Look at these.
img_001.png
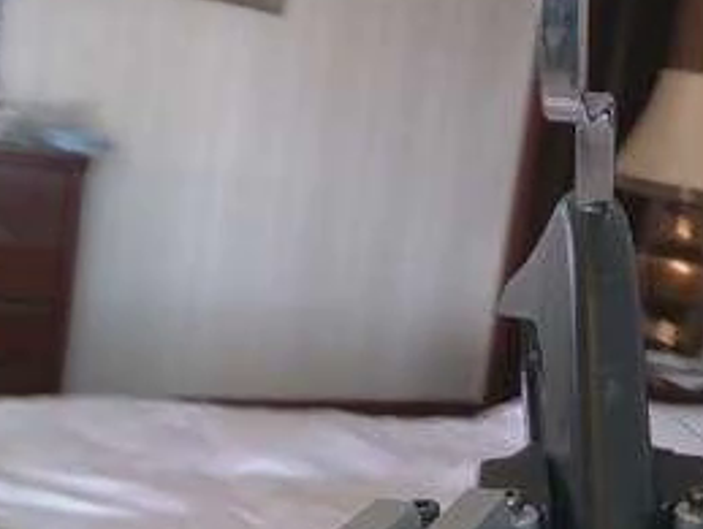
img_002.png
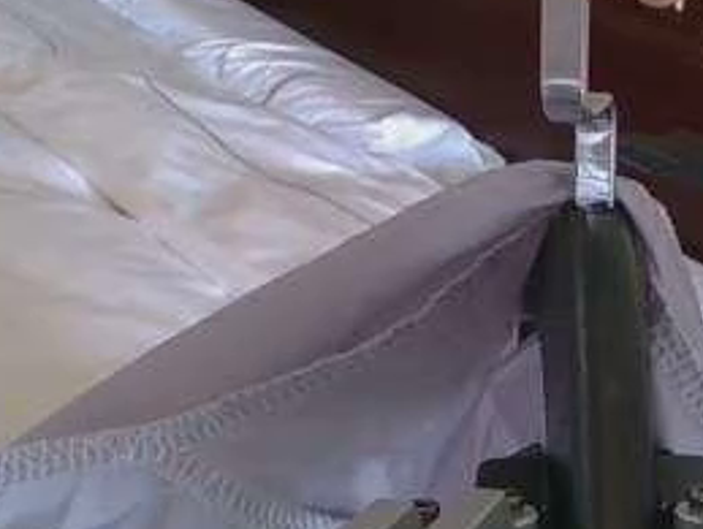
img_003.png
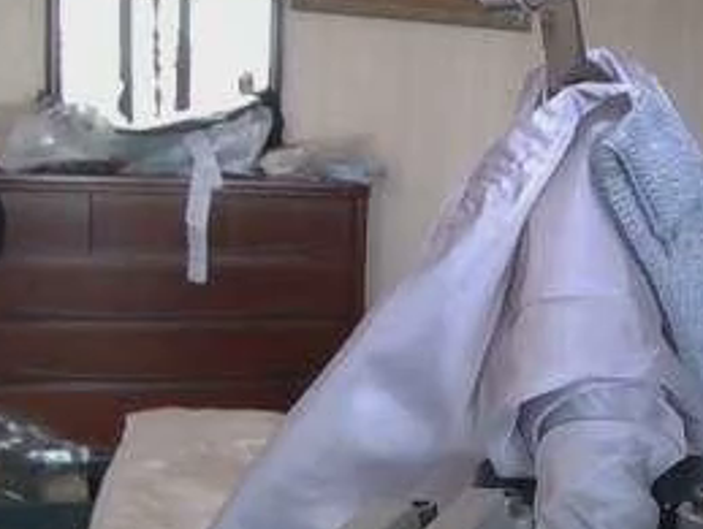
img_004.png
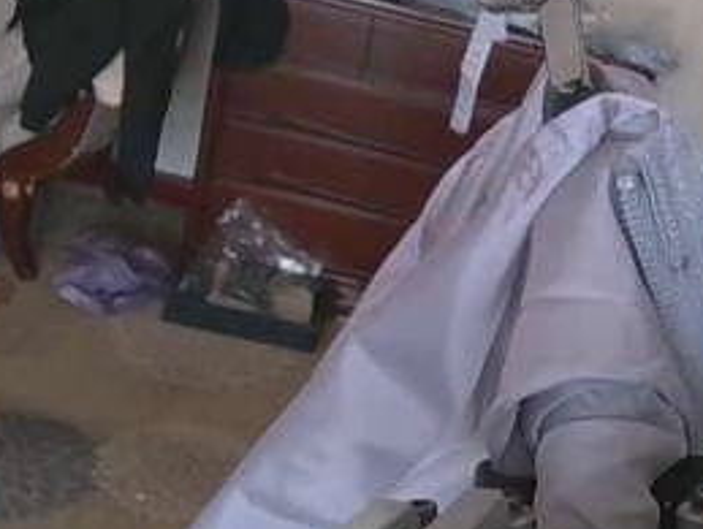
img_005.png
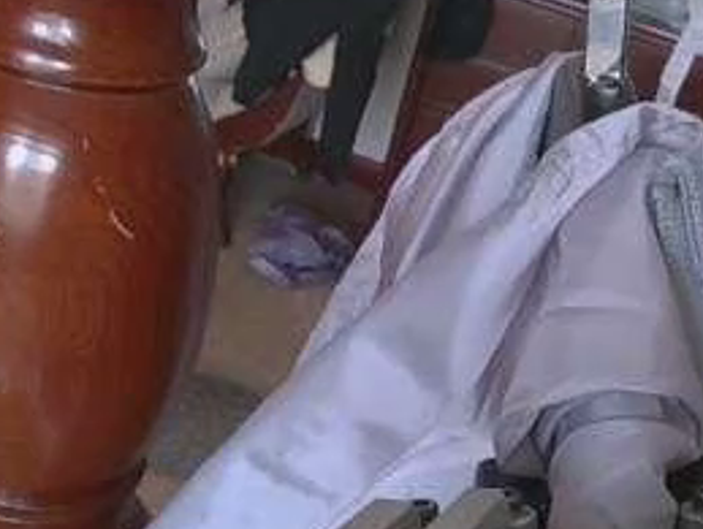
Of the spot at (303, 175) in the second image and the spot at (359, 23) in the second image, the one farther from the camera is the spot at (359, 23) in the second image.
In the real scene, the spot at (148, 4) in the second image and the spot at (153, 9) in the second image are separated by 0.02m, point to point.
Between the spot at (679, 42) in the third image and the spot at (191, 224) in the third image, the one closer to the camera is the spot at (191, 224) in the third image.
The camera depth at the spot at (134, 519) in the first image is 1.21m.
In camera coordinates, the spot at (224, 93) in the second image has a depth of 1.39m.
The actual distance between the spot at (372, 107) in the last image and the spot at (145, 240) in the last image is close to 3.07m.
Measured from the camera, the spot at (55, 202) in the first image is 2.98m away.
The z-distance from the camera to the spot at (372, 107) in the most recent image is 3.31m.
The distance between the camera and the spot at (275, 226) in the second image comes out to 1.04m.
